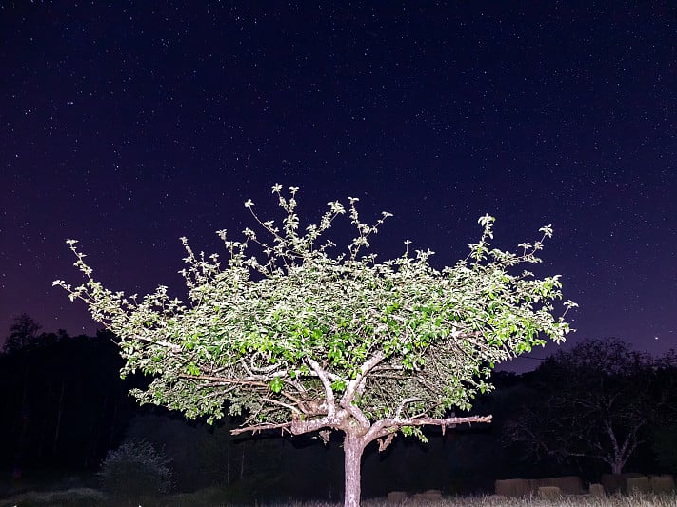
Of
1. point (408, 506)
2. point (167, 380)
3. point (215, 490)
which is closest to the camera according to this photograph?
point (167, 380)

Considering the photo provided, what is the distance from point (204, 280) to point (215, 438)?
3571 cm

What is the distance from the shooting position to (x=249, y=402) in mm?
21012

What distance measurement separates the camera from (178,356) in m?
17.2

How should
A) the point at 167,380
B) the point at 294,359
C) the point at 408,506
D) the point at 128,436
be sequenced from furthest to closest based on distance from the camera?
the point at 128,436
the point at 408,506
the point at 167,380
the point at 294,359

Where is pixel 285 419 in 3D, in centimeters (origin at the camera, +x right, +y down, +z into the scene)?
(-199, 622, 2196)

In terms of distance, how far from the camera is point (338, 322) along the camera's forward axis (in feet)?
45.6

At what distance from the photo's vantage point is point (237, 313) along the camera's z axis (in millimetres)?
13600

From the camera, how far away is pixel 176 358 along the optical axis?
17.2 metres

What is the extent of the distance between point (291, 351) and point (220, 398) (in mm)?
7169

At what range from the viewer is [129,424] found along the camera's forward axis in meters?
73.4

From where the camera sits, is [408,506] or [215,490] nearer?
[408,506]

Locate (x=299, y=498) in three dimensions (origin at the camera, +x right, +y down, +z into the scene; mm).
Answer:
(-3319, 20941, 50119)

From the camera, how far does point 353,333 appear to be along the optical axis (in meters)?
14.3

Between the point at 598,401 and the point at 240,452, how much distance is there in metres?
31.0

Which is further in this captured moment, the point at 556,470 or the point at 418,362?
the point at 556,470

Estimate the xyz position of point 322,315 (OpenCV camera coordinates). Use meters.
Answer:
(-0.38, 1.46, 13.79)

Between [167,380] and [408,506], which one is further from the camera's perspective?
[408,506]

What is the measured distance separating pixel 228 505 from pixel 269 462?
1031 centimetres

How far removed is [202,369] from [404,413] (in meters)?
7.53

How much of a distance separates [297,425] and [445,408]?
17.5ft

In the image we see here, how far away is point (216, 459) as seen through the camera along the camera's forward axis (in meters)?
49.1

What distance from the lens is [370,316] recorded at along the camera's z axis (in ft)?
47.0
